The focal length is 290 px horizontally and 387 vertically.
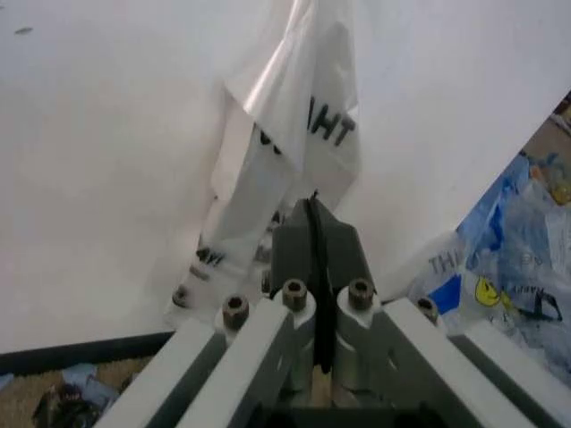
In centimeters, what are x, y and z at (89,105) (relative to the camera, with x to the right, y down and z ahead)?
(-19.1, -7.9, 27.9)

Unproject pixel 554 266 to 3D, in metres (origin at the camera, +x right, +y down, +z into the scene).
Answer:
(0.708, 0.104, 0.761)

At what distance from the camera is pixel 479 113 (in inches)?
17.92

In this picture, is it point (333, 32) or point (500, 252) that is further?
point (500, 252)

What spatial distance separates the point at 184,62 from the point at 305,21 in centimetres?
12.1

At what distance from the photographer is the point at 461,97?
0.422 metres

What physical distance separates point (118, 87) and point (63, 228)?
16.4 centimetres

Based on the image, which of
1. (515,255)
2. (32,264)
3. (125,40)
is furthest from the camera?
(515,255)

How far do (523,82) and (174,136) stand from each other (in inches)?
20.22

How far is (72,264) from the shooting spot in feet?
1.244

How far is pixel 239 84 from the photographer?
290mm

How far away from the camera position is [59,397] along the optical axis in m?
0.462

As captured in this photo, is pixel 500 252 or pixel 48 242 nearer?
pixel 48 242

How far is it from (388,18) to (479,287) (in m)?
0.511

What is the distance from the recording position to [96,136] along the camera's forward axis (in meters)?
0.297

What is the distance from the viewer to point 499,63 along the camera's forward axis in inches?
16.06

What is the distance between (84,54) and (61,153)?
9.0 centimetres

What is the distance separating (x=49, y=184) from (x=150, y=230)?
11.5cm

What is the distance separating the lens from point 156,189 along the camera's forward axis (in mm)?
353

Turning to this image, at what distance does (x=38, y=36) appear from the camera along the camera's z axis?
0.780 ft

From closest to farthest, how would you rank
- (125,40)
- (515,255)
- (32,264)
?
(125,40), (32,264), (515,255)

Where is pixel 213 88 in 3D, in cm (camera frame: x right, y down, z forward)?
(-7.6, -9.9, 30.6)

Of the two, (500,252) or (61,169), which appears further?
(500,252)
